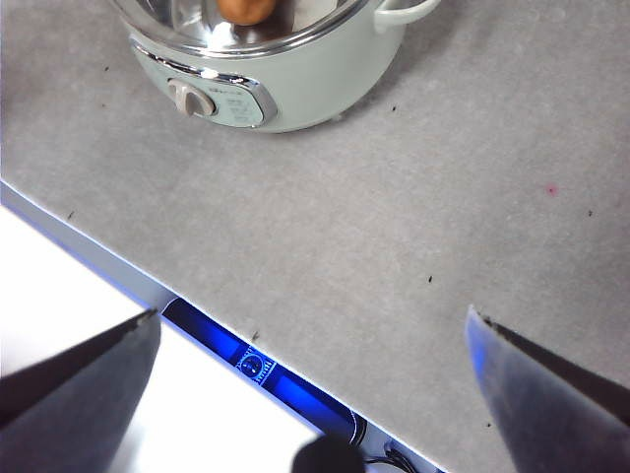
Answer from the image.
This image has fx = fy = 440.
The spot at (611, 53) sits 16.5 in from the camera.
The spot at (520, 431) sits 4.2 in from the camera.
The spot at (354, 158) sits 16.7 in from the camera.
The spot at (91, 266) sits 16.9 in from the camera.
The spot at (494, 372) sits 4.6 in from the camera.
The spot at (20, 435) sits 2.9 in from the camera.
